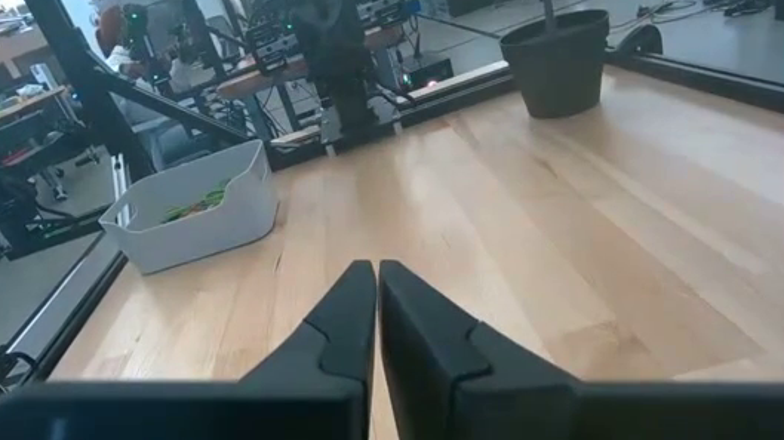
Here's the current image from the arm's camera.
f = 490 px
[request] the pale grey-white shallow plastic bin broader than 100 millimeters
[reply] yes
